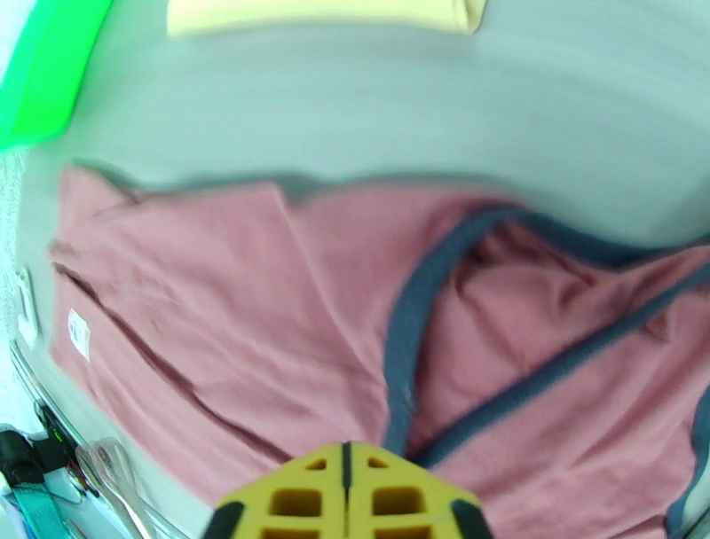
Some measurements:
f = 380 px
### How far off is the navy neckline at <417, 319> from whoever took this picture?
about 7 inches

### Tell me the distance from the camera to the tan cloth at <319, 12>.
about 7 inches

### Distance of the maroon fabric at <266, 301> from the lens?
about 8 inches

### How far from the camera would you say the spot at <642, 328> is?
about 5 inches

### What depth does the camera see the spot at <455, 146> at?
about 7 inches

